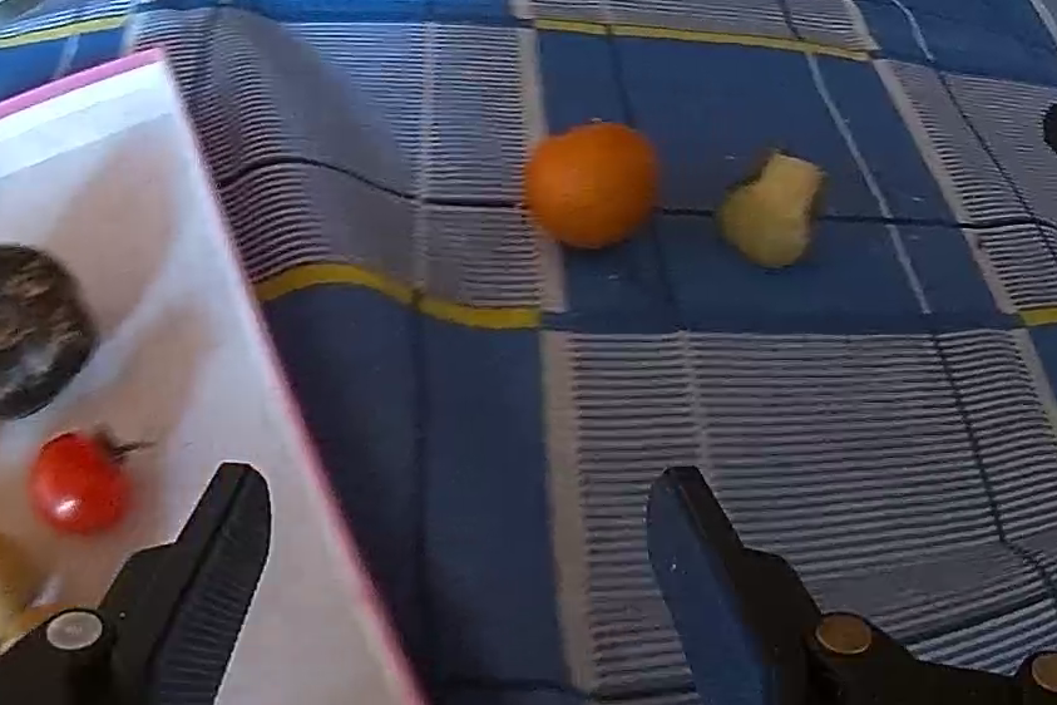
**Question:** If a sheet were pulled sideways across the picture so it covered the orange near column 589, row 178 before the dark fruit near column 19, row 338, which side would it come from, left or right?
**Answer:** right

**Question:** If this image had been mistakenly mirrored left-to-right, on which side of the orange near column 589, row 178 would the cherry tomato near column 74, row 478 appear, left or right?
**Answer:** right

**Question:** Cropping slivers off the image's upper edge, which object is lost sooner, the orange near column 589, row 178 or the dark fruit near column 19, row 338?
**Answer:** the orange

